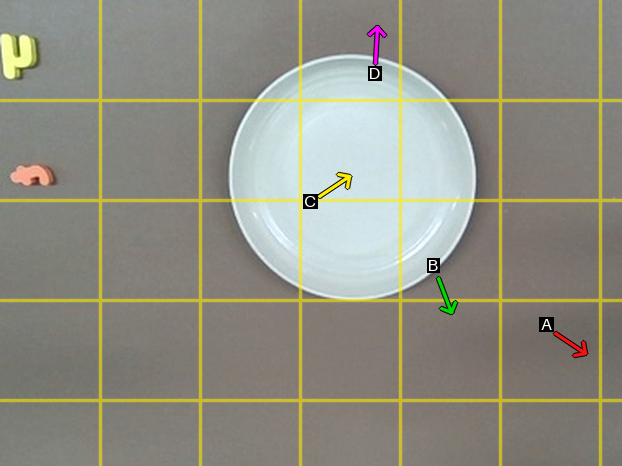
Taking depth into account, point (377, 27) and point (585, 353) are 34 cm apart.
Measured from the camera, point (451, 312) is 55 cm away.
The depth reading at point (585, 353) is 55 cm.
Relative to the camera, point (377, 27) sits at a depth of 51 cm.
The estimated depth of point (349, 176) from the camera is 53 cm.
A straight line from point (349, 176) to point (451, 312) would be 15 cm long.
